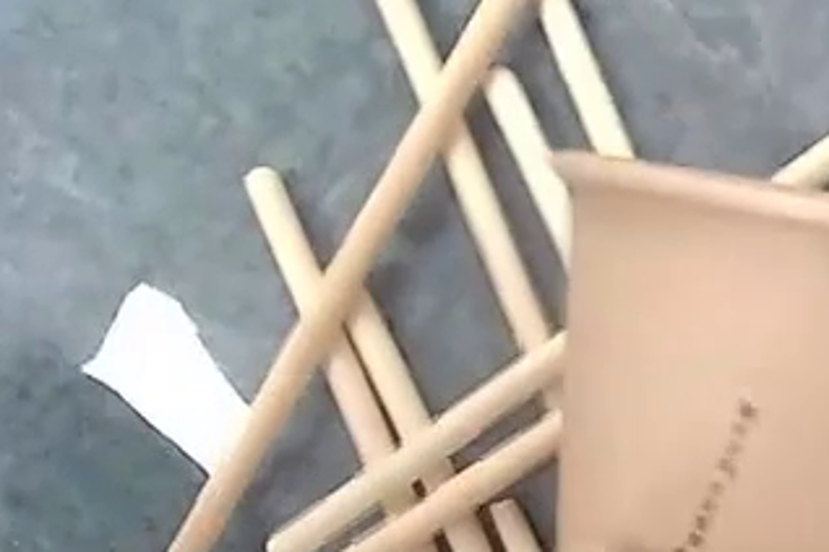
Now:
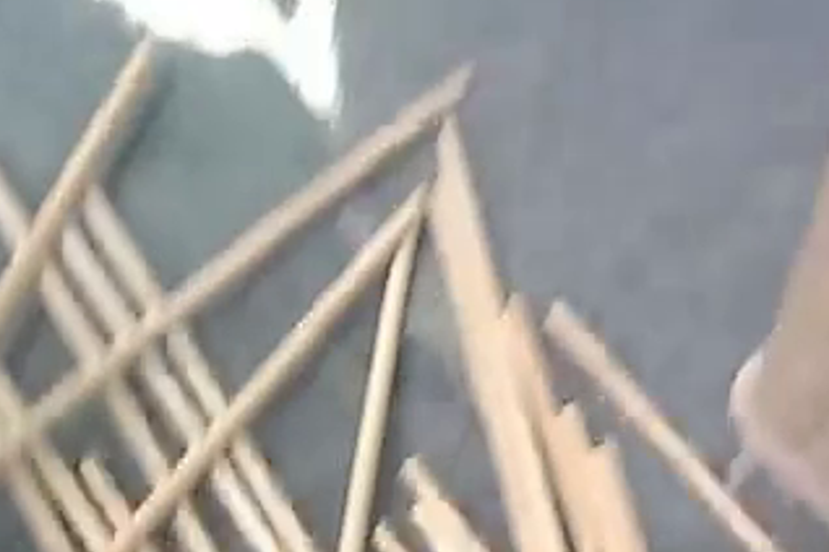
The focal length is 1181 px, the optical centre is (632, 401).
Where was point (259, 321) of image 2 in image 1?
hidden
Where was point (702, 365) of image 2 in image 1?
out of view
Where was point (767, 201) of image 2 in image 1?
out of view
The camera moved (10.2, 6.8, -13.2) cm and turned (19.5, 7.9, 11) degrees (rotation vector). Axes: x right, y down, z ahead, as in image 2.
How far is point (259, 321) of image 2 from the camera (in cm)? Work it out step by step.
In image 1: hidden, so can't triangulate
Depth by eye ≈ 32.4 cm
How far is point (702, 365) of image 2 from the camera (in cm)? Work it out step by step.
In image 1: out of view, so can't triangulate
Depth by eye ≈ 32.6 cm
